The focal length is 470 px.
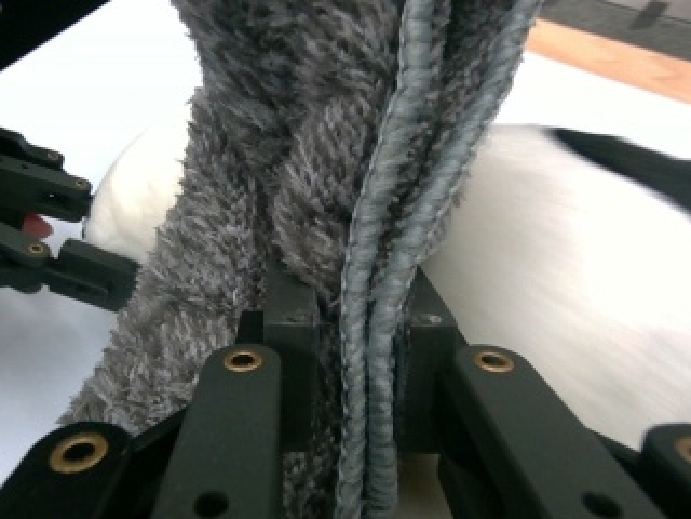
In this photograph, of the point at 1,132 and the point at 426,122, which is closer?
the point at 426,122

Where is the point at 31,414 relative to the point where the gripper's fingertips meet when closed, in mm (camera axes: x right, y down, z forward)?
(-164, 76, 120)

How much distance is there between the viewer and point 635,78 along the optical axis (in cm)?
33.6

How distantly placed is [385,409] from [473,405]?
2.0 cm

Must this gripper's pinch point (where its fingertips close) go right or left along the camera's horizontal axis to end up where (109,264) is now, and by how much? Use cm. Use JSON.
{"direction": "left", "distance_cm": 9.0}

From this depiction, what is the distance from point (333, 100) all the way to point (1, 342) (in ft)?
0.92

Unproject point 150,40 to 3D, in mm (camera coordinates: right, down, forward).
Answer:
(-172, -194, 398)

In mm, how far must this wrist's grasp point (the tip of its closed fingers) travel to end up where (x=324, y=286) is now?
28

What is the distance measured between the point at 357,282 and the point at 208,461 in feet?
0.12

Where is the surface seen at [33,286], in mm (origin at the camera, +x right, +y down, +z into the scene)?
(-119, 10, 168)

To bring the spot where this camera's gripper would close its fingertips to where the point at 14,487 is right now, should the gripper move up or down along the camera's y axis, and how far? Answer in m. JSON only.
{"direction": "down", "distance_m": 0.018}

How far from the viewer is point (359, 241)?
0.255 feet

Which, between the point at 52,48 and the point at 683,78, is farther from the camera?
the point at 52,48

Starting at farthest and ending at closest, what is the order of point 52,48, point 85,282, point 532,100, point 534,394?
point 52,48, point 532,100, point 85,282, point 534,394

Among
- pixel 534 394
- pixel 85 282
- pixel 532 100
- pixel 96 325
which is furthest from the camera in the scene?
pixel 532 100

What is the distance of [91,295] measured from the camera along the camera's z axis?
7.12 inches

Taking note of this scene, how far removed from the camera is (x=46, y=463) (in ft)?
0.17

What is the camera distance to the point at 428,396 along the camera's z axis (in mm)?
79

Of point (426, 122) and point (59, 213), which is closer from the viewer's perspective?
point (426, 122)

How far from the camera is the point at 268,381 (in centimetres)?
6.5

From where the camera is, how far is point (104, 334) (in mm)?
253

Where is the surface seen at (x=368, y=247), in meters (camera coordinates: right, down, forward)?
(0.004, -0.002, 0.078)

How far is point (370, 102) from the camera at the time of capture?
0.08 meters

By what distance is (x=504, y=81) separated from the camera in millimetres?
74

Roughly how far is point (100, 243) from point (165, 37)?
0.28m
